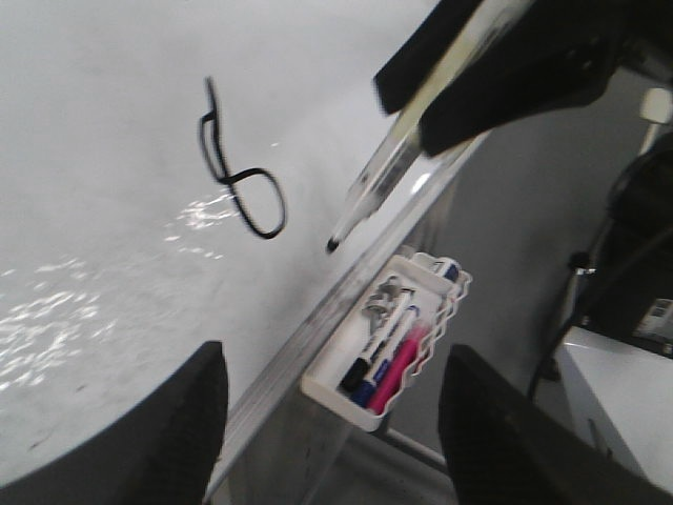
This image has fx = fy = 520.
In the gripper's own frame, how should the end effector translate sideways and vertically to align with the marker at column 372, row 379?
In the gripper's frame, pointing the fingers straight at the marker at column 372, row 379 calls for a shift of 4 centimetres to the right and 23 centimetres down.
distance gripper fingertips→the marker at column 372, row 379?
From the fingertips, the distance to the marker at column 372, row 379 comes to 39 centimetres.
